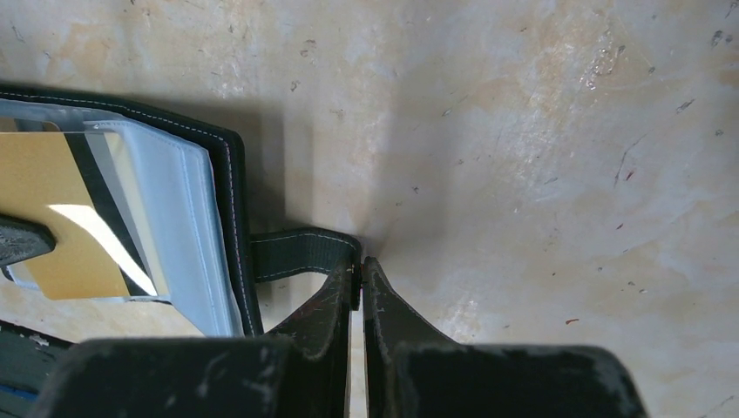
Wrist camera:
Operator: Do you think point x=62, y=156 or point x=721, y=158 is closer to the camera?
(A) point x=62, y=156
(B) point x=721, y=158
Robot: (B)
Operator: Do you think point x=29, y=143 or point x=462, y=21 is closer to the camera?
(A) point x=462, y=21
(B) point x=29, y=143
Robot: (A)
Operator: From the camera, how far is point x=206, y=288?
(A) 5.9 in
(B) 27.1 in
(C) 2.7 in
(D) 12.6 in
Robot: (A)
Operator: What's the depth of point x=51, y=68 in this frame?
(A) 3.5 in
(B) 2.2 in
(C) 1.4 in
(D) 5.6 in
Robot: (D)
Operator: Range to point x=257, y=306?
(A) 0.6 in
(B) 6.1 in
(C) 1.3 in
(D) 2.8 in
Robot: (B)
